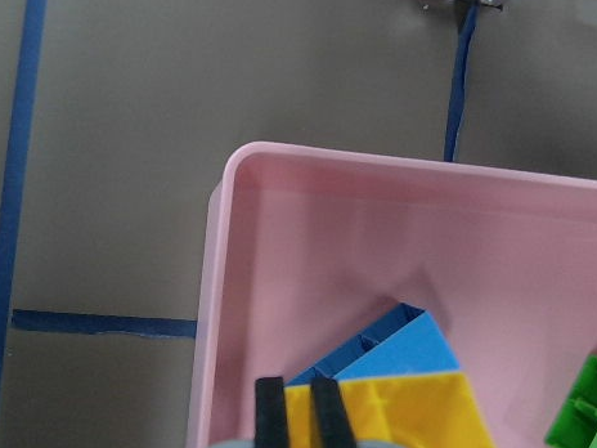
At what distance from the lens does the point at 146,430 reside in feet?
1.048

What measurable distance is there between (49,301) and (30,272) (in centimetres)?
1.8

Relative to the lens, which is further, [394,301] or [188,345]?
[394,301]

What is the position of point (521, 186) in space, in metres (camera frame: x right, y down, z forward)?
(0.102, -0.018, 0.282)

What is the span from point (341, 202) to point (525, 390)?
164mm

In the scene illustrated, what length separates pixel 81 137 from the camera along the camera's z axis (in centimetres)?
30.7

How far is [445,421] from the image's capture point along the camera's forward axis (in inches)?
6.95

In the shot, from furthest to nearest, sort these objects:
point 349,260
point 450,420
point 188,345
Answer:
point 349,260 → point 188,345 → point 450,420

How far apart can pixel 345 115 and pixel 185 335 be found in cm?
15.4

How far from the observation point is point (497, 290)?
37.4 centimetres

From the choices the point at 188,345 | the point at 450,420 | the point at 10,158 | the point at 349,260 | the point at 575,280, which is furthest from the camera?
the point at 575,280

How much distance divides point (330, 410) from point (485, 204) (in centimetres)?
24.4

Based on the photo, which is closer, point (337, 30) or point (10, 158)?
point (10, 158)

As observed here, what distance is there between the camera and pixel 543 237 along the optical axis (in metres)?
0.382

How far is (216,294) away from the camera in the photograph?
0.748 feet

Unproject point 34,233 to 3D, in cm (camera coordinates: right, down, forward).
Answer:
(-13.7, 0.5, 30.2)

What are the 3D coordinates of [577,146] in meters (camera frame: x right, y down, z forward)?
(0.177, -0.050, 0.391)

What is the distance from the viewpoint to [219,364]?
327 millimetres

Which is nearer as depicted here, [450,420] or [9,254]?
[450,420]

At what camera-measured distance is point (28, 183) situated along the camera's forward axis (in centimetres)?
30.0

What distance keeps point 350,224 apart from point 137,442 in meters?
0.166

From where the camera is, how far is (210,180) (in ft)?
1.071

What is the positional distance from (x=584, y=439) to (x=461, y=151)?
18.6cm
